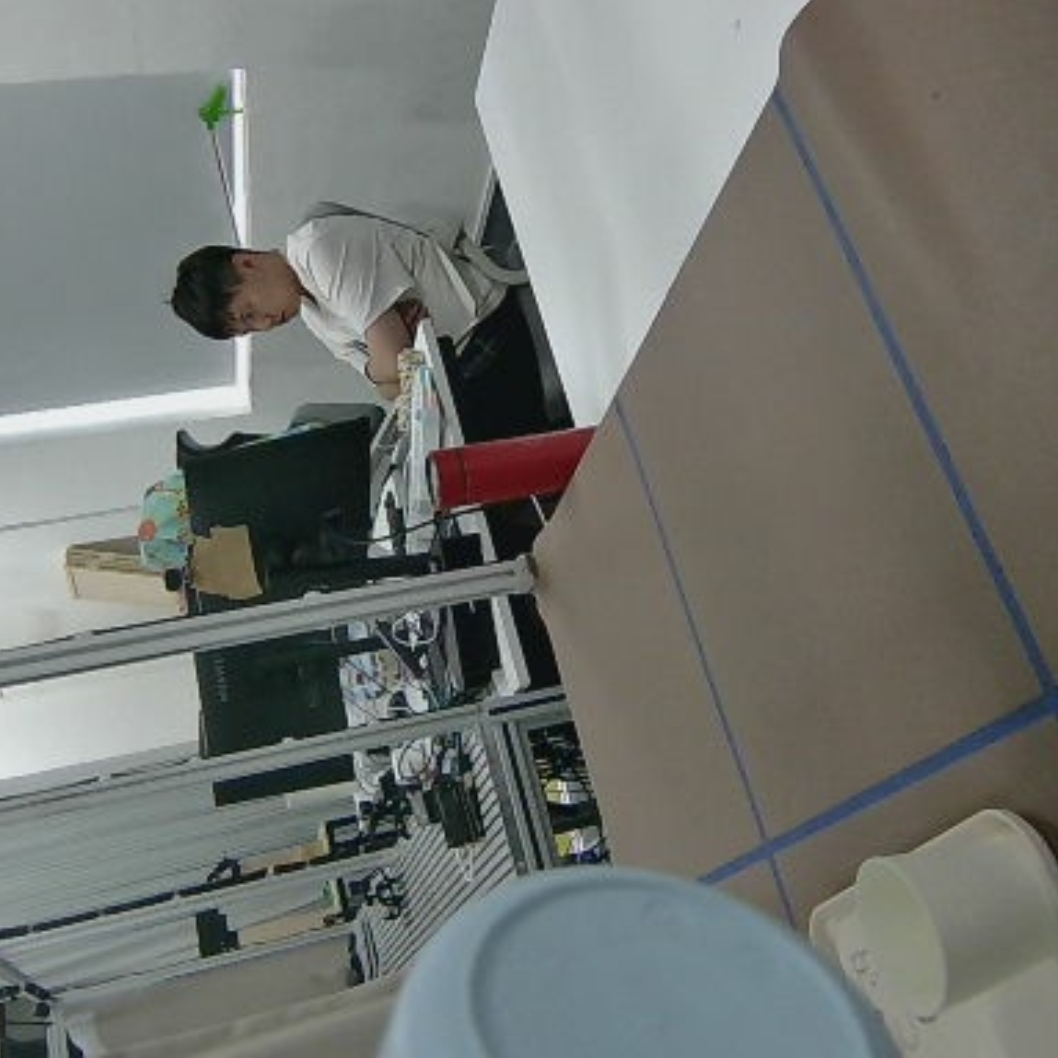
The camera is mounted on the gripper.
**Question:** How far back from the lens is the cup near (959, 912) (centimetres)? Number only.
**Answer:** 61.2

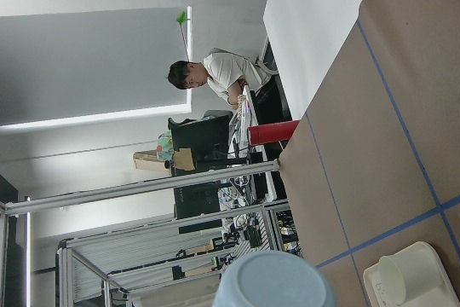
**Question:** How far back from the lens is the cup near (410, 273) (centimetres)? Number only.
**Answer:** 61.9

